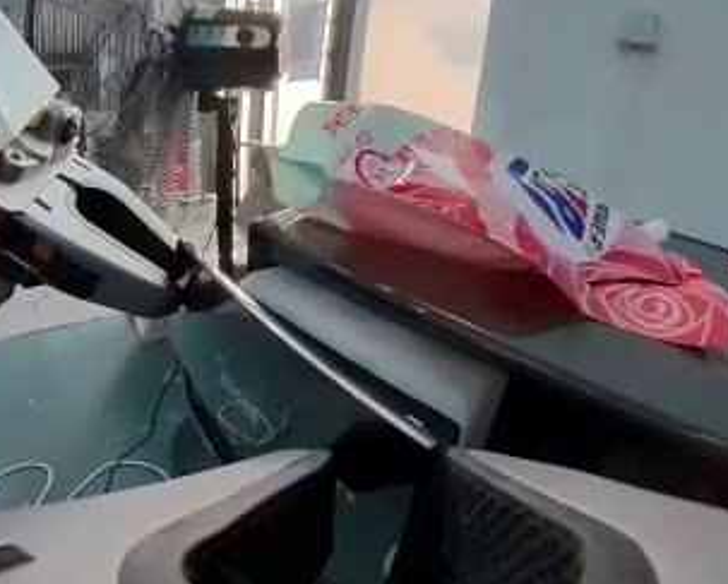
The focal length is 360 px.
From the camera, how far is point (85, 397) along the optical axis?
1.102 metres

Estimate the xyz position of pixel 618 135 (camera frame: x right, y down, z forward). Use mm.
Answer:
(541, -334, 631)

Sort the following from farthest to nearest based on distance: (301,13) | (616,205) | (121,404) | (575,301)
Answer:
(301,13)
(121,404)
(616,205)
(575,301)

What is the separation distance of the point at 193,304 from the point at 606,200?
822mm

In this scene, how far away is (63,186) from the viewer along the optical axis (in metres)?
0.177

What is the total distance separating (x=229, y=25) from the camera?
20.99 inches

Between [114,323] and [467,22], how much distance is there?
195.3 cm

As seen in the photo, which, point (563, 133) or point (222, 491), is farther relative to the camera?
point (563, 133)

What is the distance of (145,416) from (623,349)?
131.9cm

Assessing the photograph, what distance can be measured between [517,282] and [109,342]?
1708 mm

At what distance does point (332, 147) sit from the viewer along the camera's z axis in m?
0.217

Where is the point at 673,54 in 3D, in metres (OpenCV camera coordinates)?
(0.616, -0.480, 0.497)

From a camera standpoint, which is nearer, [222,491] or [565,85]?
[222,491]

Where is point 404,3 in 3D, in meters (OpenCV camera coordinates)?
(0.153, -1.220, 1.280)

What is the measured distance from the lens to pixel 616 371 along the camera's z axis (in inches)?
4.39

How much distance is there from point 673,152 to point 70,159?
3.003ft

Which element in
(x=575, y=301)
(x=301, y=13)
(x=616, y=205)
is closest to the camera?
(x=575, y=301)

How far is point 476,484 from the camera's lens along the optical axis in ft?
0.276

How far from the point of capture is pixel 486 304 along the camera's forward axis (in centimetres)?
15.9

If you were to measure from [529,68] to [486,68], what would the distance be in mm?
117

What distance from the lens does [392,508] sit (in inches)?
4.26

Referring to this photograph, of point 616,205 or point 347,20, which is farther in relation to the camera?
point 347,20

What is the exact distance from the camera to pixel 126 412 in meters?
1.081
